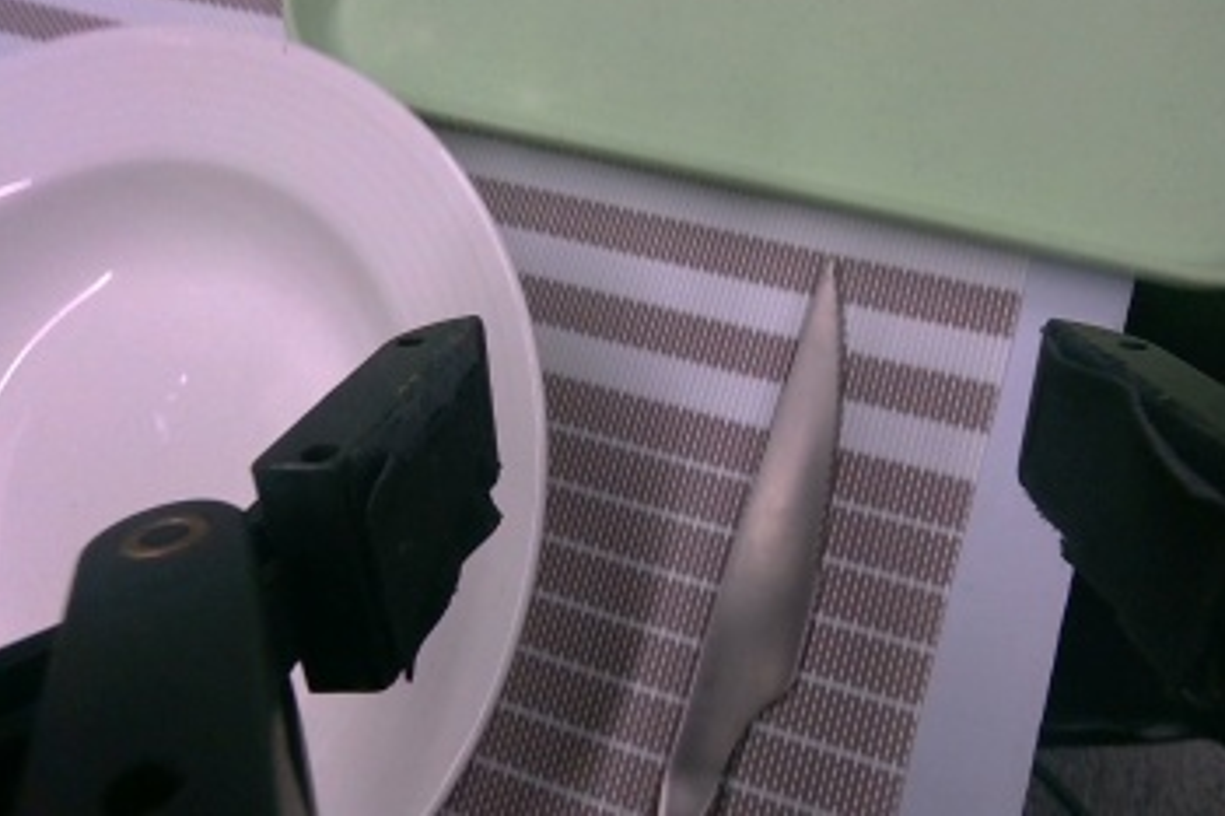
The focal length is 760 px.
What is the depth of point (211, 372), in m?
0.19
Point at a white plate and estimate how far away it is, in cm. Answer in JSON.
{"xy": [176, 327], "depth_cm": 19.6}
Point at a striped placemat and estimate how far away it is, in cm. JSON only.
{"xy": [666, 432], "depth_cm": 18.2}
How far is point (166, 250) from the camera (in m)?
0.20
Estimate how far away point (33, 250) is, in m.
0.19
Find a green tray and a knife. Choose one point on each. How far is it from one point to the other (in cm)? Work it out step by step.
Green tray: at (876, 117), depth ≈ 18.8 cm
Knife: at (771, 555), depth ≈ 17.1 cm
Gap across the image ≈ 10.9 cm
Depth gap = 18.8 − 17.1 = 1.7 cm
Total distance = √(gap across the image² + depth gap²) = √(10.9² + 1.7²) = 11.0 cm
